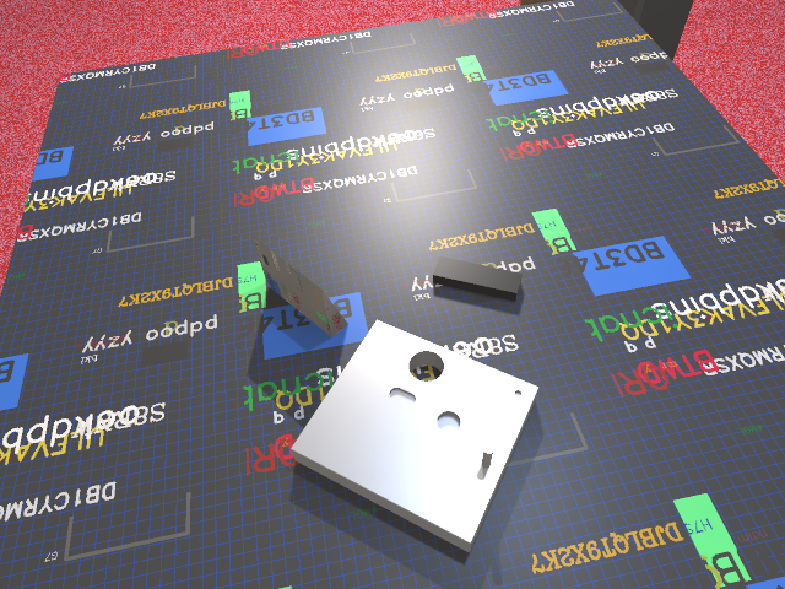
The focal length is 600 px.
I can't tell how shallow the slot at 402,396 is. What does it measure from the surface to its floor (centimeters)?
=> 0.3 cm.
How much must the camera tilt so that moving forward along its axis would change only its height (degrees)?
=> 38°.
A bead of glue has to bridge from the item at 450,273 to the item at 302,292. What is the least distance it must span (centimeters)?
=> 9.0 cm.
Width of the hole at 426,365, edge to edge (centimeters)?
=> 2.8 cm.
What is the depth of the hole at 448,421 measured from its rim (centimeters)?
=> 0.6 cm.
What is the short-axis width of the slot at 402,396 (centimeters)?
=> 1.1 cm.
